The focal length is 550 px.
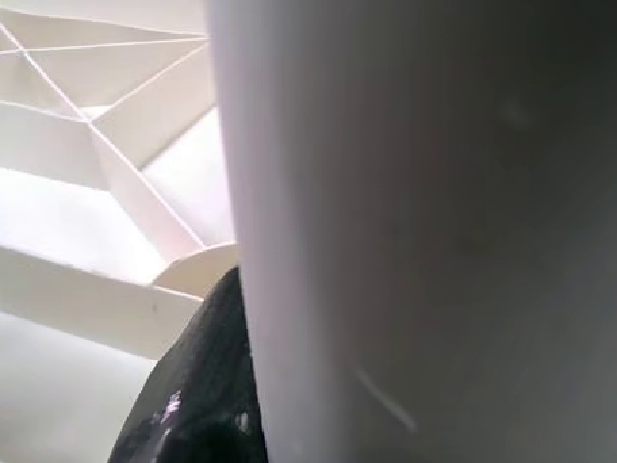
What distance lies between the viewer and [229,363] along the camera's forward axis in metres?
0.06

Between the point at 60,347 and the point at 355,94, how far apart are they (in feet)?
0.51

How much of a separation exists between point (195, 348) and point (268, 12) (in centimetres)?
3.8

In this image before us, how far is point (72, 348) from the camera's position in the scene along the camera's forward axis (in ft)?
0.56

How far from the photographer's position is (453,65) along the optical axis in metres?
0.04

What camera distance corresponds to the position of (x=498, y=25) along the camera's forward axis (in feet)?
0.13

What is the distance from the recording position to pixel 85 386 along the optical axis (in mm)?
160

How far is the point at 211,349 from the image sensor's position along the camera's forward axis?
0.06 metres

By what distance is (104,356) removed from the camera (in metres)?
0.17

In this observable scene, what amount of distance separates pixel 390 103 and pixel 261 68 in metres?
0.01

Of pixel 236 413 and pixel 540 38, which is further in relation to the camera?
pixel 236 413

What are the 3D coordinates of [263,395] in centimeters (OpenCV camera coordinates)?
(-0.5, 1.8, 6.3)

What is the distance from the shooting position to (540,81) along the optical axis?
40 mm

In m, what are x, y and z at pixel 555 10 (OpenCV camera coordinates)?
(0.018, -0.016, 0.038)

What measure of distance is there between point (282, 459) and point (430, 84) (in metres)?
0.04

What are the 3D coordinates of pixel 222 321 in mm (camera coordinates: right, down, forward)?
(-10, 11, 68)

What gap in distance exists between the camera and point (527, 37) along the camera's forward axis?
3.9 centimetres

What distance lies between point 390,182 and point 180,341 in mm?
38
